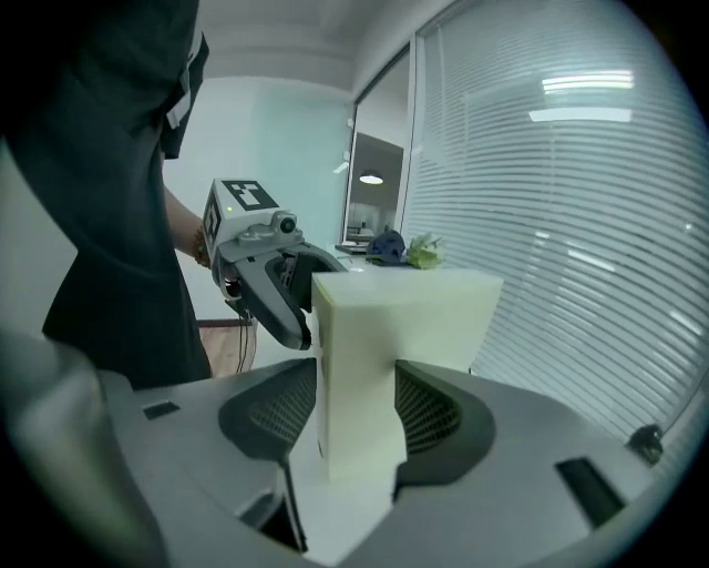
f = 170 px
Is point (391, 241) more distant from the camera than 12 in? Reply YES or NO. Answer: YES
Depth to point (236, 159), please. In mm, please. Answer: The camera is 1020 mm from point (236, 159).
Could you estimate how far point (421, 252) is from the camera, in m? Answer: Estimated at 0.401 m.
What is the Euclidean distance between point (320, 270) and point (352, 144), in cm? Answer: Around 168.5 cm.
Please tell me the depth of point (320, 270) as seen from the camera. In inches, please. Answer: The camera is 7.8 in from point (320, 270).
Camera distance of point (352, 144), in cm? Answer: Estimated at 132.2 cm.
